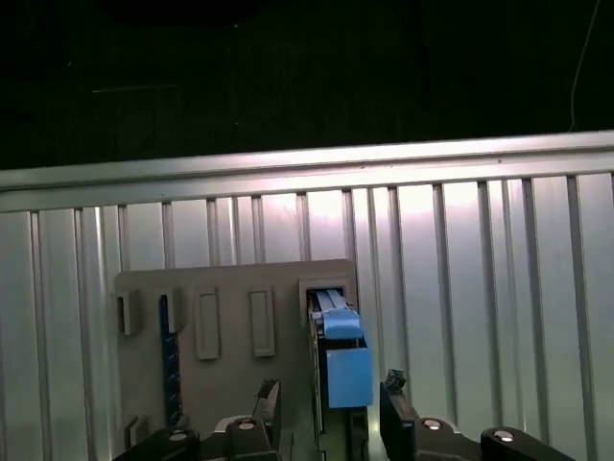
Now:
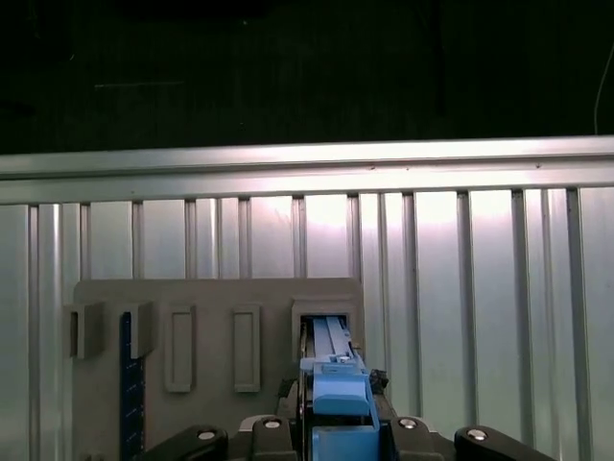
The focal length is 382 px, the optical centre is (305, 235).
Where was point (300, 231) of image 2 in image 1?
[304, 222]
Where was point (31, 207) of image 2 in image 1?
[76, 211]
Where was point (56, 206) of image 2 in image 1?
[97, 208]
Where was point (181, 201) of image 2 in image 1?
[203, 200]
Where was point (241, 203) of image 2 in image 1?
[253, 200]
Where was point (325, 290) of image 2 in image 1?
[326, 270]
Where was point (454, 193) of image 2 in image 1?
[430, 186]
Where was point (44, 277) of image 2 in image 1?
[90, 268]
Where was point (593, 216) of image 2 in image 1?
[544, 200]
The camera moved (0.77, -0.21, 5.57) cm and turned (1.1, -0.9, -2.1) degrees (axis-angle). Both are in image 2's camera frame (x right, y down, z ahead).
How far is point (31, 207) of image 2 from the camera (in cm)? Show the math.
In image 1: (76, 211)
Lens distortion: small
Corrected for the turn = (76, 211) rotated by (-1.1, 0.9, 2.1) degrees = (85, 210)
Shift in x = 85 − 31 = 54 px
Pixels from centre = 85 − 305 = -220 px
Depth = (focal length × move right − pixels from centre × move ahead) / shift = (382 × 0.77 − (-220) × 5.57) / 54 = (294.14 − (-1225.4)) / 54 = 1519.54 / 54 = 28.1 cm
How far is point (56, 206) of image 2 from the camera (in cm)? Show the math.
In image 1: (97, 208)
Lens distortion: small
Corrected for the turn = (97, 208) rotated by (-1.1, 0.9, 2.1) degrees = (106, 208)
Shift in x = 106 − 56 = 50 px
Pixels from centre = 106 − 305 = -199 px
Depth = (focal length × move right − pixels from centre × move ahead) / shift = (382 × 0.77 − (-199) × 5.57) / 50 = (294.14 − (-1108.43)) / 50 = 1402.57 / 50 = 28.1 cm
